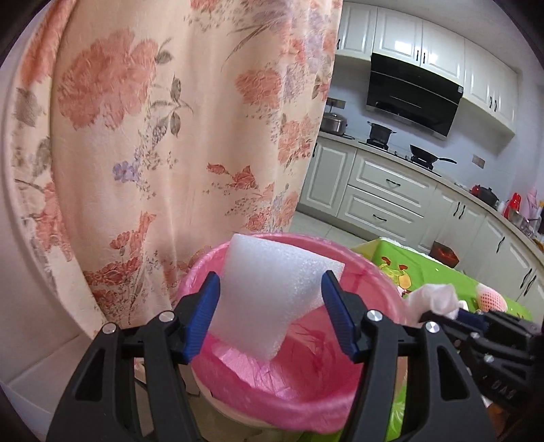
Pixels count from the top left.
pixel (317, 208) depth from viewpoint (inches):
74
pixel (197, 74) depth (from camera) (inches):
8
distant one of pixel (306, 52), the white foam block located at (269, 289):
pixel (306, 52)
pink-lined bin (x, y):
(374, 272)
